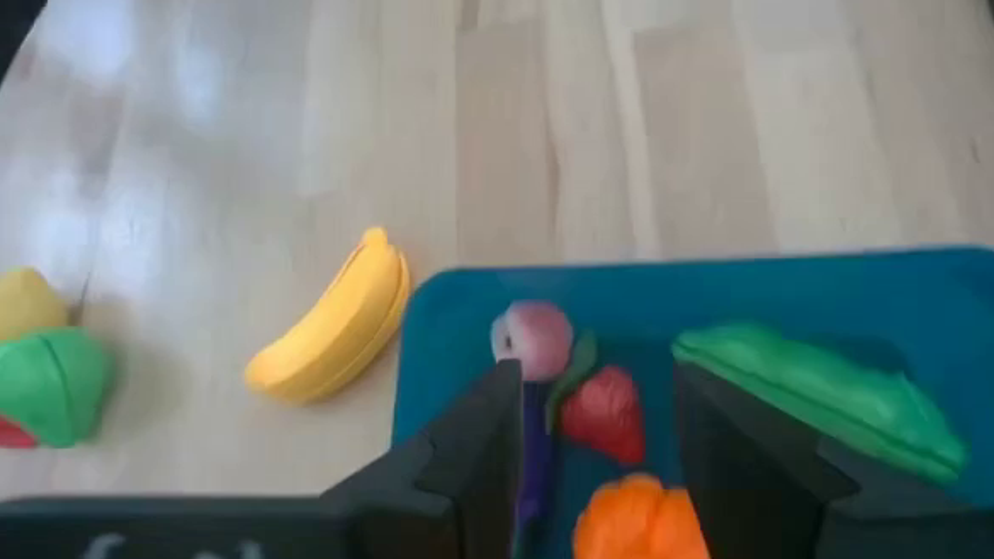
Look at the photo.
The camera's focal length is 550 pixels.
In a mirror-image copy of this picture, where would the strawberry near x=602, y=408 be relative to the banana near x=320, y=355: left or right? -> left
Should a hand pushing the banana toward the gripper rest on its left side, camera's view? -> yes
